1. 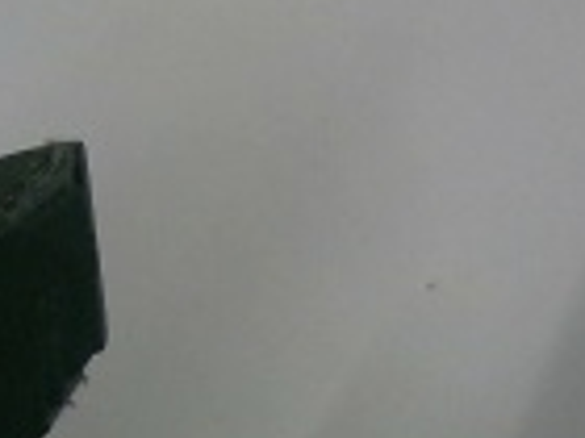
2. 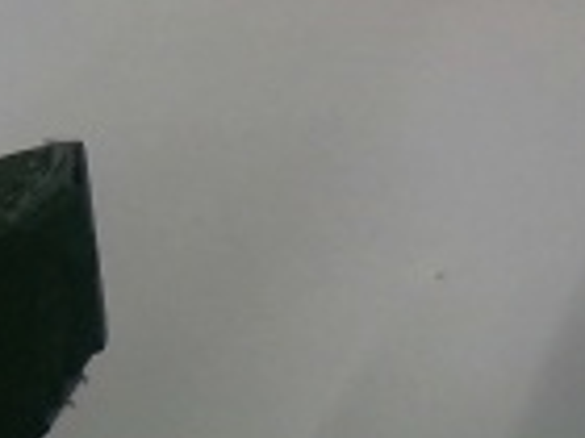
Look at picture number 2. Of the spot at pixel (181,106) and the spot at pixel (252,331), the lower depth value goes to the spot at pixel (252,331).
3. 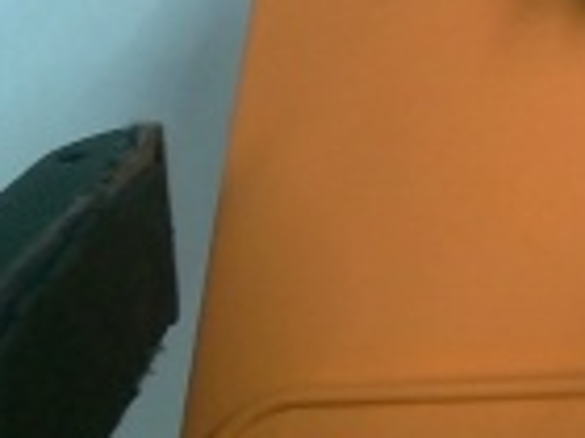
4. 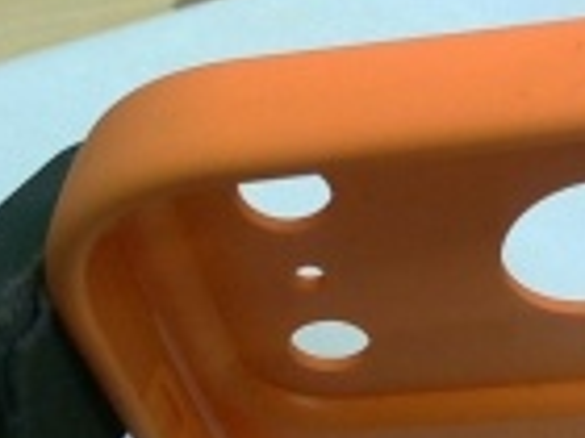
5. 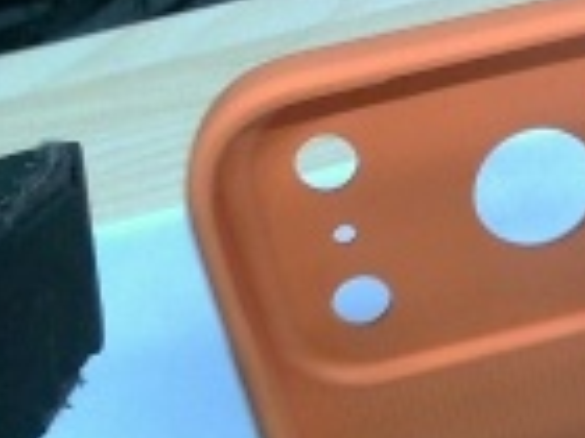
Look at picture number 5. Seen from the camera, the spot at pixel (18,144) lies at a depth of twelve inches.
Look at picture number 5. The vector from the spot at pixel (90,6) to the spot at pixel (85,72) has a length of forty-two inches.
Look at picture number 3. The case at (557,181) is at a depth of four inches.
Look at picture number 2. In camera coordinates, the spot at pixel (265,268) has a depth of six inches.
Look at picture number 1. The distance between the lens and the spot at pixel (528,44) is eight inches.
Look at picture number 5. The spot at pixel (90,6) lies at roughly fifty-three inches from the camera.
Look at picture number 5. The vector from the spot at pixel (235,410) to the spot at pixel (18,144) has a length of five inches.
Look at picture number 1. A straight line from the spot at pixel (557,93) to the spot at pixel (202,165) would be three inches long.
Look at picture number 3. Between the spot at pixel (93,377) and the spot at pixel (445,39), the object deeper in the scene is the spot at pixel (445,39).
